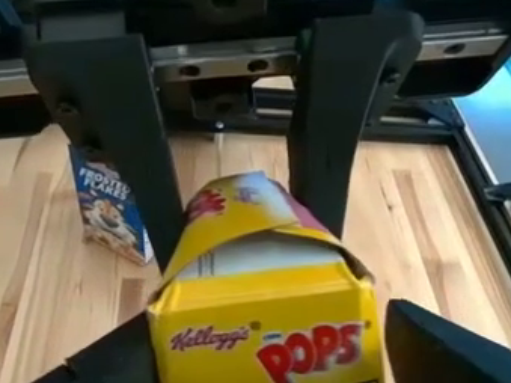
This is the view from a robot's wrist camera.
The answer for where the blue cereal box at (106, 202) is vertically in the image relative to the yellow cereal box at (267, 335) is up.
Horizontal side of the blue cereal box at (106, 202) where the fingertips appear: right
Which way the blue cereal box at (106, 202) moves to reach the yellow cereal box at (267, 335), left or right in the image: right.
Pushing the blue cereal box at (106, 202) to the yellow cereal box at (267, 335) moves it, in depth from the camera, closer
